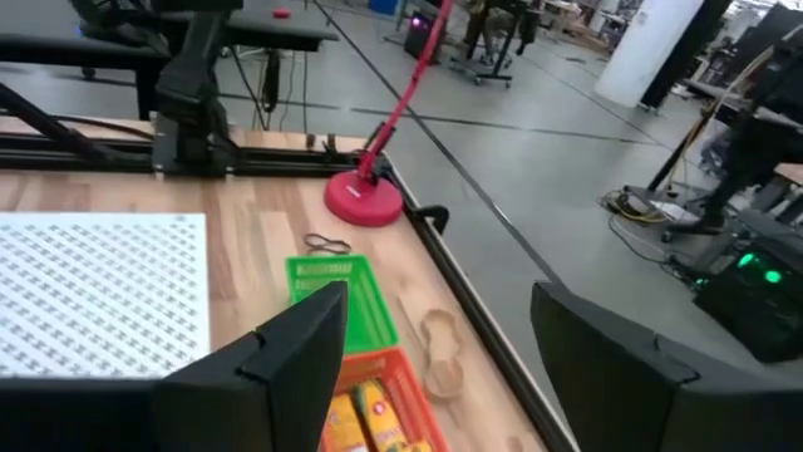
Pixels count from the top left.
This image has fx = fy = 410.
Q1. Before approaching the orange tray near (x=383, y=364), how far must I move horizontally and vertically to be lined up? Answer in a sentence.
A1. To face the orange tray near (x=383, y=364) head-on, the hand should translate 32 mm to the left and 255 mm down.

Q2. Along the hand's own axes, what displacement gets it to the green tray near (x=372, y=334)? Answer in a sentence.
A2. To touch the green tray near (x=372, y=334), the robot must shift its gripper 50 mm to the left, 260 mm down and 352 mm forward.

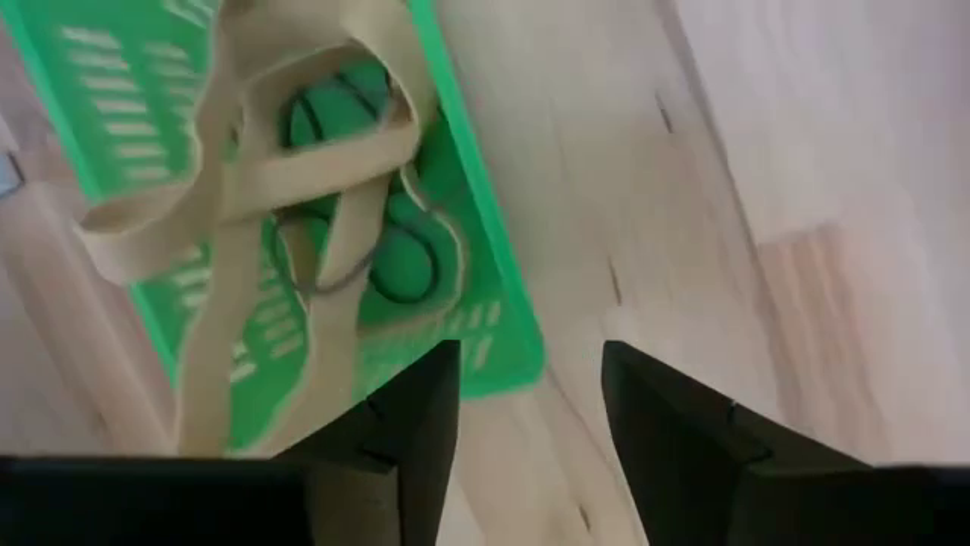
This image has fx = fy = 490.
Q3. Before approaching the green tray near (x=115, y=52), how far must I move horizontally and vertically to be lined up? Answer in a sentence.
A3. To face the green tray head-on, the hand should translate 126 mm to the left and 67 mm up.

